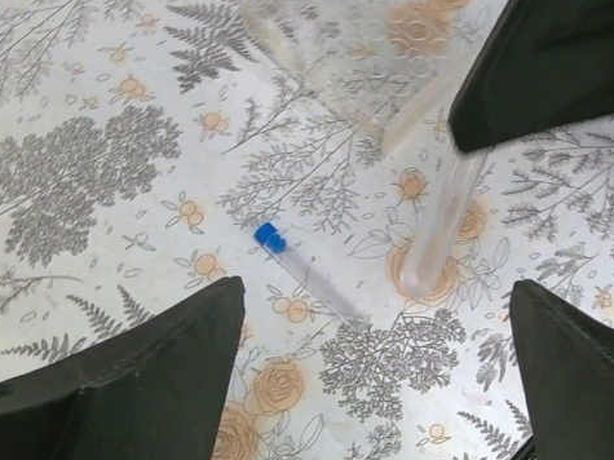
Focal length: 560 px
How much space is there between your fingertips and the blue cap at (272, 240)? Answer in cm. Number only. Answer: 18.5
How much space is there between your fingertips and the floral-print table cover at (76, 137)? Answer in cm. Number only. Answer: 28.1
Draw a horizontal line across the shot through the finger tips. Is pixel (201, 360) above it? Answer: no
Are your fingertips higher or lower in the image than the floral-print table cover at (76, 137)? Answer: lower
